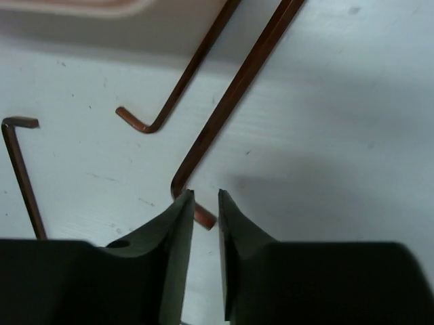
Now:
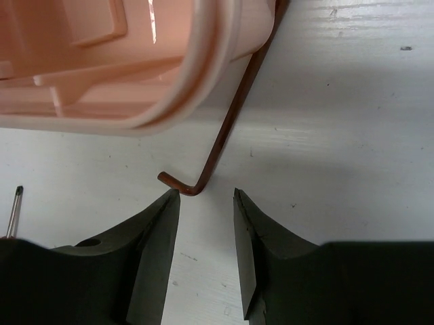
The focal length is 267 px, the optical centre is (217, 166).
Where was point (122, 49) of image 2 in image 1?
out of view
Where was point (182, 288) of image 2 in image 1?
hidden
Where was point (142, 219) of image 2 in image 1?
on the gripper
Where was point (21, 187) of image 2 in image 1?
out of view
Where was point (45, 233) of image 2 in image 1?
out of view
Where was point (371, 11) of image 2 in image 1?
out of view
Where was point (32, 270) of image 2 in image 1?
on the gripper
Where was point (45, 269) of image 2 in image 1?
on the gripper
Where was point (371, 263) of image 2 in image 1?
on the gripper
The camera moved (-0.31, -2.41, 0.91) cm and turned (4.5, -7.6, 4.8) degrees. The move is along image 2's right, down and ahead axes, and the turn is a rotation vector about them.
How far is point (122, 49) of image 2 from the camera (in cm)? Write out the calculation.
In image 1: out of view, so can't triangulate
Depth by eye ≈ 16.5 cm
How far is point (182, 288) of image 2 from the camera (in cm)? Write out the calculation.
In image 1: hidden, so can't triangulate
Depth by eye ≈ 23.8 cm
